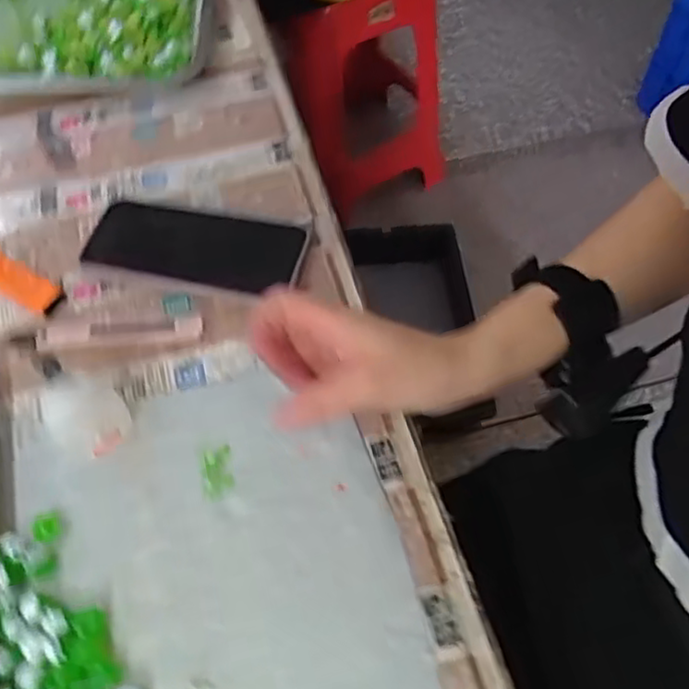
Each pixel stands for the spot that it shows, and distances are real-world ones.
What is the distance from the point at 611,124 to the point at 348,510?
5.905 ft

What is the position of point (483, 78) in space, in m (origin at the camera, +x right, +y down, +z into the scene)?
(0.402, -0.770, 1.971)

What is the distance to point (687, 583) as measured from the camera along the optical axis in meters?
0.296

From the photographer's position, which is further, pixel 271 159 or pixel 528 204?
pixel 528 204

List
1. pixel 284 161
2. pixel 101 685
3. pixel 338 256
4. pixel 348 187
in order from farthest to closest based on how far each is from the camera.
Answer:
pixel 348 187 > pixel 284 161 > pixel 338 256 > pixel 101 685

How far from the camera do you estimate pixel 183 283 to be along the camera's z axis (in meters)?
0.481

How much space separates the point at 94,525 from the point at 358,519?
0.155 meters

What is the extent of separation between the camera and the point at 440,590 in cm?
37.1

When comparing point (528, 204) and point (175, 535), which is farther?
point (528, 204)

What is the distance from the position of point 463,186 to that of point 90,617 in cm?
153.4

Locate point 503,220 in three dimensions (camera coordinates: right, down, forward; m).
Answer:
(0.413, -0.322, 1.765)

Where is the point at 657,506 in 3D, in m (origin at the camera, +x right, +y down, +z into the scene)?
(0.156, 0.081, 0.339)

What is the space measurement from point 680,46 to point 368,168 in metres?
0.893

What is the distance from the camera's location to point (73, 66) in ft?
2.053

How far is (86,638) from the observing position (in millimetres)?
358

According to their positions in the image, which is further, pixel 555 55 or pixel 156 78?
pixel 555 55

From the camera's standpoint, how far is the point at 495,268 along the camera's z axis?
172.4 centimetres

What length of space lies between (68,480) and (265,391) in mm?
131

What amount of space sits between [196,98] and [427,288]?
2.759ft

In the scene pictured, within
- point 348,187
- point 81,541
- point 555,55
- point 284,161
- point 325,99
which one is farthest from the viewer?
point 555,55

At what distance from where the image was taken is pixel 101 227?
51.7cm

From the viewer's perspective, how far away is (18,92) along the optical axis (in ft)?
1.968

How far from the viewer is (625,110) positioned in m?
1.921
